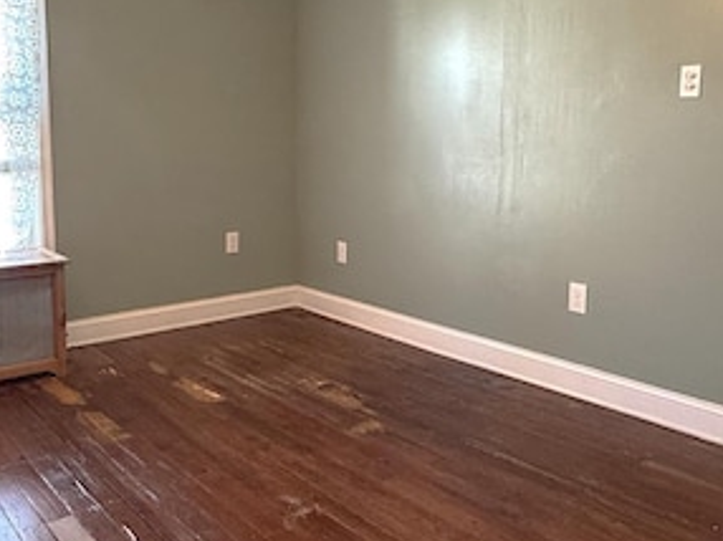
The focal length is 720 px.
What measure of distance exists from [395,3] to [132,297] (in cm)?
208

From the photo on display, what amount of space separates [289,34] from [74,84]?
4.50ft

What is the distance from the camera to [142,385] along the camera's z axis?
10.4ft

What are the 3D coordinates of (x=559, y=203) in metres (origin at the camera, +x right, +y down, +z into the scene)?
(0.84, -0.30, 3.13)

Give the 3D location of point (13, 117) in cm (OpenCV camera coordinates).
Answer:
(-165, -73, 328)

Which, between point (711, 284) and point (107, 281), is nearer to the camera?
point (711, 284)

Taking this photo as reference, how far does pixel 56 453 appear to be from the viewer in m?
2.53

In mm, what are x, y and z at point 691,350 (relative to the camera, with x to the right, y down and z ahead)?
(1215, 284, 2801)

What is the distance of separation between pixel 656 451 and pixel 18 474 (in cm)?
218

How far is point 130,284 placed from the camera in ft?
12.6

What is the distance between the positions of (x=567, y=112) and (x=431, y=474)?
1.58 m

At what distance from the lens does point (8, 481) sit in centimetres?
233

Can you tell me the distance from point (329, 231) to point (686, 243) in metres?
2.09

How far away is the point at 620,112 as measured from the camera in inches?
113

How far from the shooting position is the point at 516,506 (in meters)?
2.28

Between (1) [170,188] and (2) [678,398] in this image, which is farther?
(1) [170,188]

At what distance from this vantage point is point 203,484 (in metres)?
2.34

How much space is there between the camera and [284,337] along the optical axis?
3.92 meters

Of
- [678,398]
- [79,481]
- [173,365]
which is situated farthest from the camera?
[173,365]

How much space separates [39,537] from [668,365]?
7.41ft

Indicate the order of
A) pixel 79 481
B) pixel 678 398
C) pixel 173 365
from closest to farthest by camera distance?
pixel 79 481, pixel 678 398, pixel 173 365

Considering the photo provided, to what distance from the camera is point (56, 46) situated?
3.37 m
